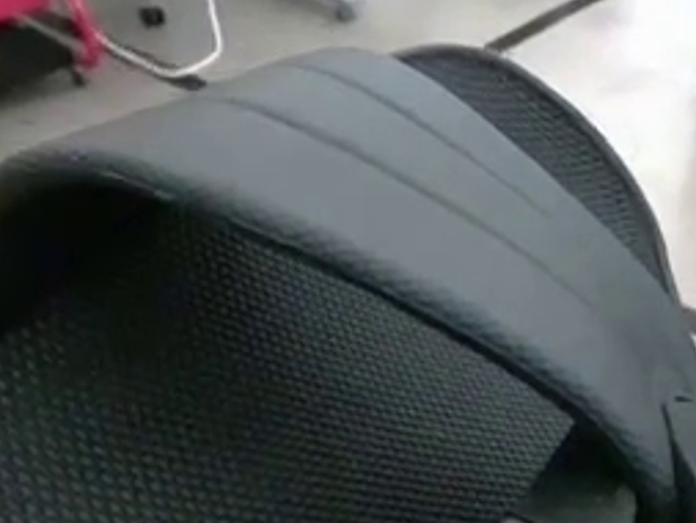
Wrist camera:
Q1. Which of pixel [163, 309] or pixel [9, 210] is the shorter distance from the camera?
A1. Pixel [9, 210]

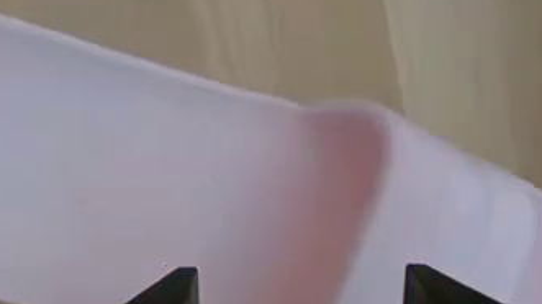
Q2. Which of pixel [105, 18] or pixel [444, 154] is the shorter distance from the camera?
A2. Pixel [444, 154]

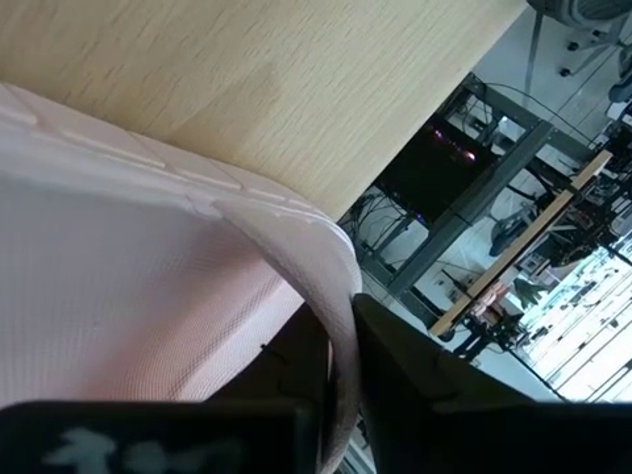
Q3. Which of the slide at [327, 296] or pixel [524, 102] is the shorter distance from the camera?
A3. The slide at [327, 296]

